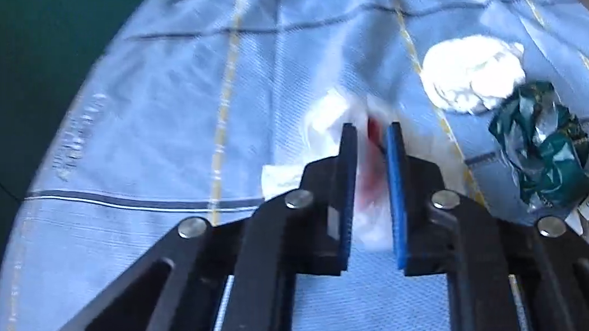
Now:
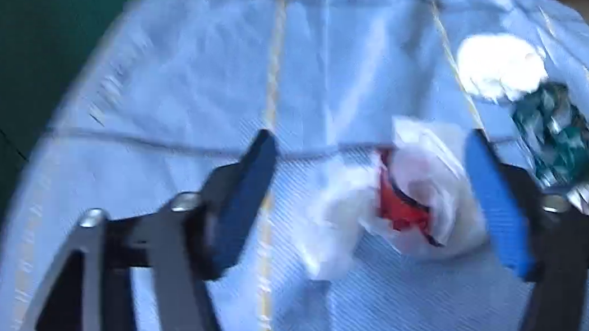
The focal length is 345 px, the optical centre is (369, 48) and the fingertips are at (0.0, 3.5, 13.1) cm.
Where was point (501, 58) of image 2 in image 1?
[468, 63]
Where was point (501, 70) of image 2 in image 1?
[469, 77]
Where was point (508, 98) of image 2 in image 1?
[485, 106]
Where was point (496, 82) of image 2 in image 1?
[466, 91]
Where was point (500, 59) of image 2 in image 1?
[466, 63]
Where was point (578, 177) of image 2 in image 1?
[573, 194]
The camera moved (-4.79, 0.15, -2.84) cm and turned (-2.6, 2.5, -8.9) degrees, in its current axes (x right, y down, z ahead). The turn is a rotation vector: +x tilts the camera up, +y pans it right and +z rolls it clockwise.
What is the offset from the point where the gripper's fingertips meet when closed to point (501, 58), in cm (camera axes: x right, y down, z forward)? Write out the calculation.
In image 1: (468, 63)
Lens distortion: too large to triangulate
Depth ~ 24.7 cm
Right of the camera ~ 10.0 cm
Down from the camera ~ 0.7 cm
From the fingertips = (right, down, depth) - fingertips = (10.0, 0.7, 24.7) - (0.0, 3.5, 13.1) = (10.0, -2.8, 11.6) cm
Between the fingers? no
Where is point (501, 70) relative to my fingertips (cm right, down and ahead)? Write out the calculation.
In image 1: (469, 77)
Lens distortion: too large to triangulate
Depth ~ 24.4 cm
Right of the camera ~ 9.9 cm
Down from the camera ~ 1.6 cm
From the fingertips = (right, down, depth) - fingertips = (9.9, 1.6, 24.4) - (0.0, 3.5, 13.1) = (9.9, -1.9, 11.3) cm
Between the fingers? no
